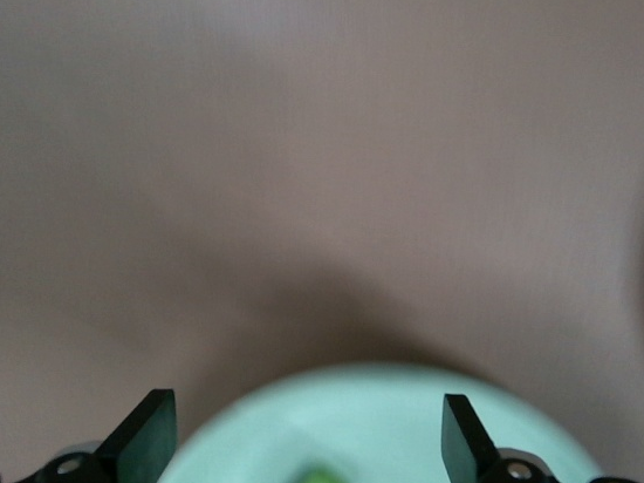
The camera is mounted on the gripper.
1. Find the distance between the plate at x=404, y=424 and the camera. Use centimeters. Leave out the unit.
18
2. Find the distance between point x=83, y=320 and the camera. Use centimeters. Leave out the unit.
19
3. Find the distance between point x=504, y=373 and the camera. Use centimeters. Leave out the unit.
18
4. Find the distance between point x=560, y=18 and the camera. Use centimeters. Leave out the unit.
16
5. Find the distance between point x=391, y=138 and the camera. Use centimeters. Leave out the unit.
17
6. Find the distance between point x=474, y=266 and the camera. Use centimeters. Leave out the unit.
17
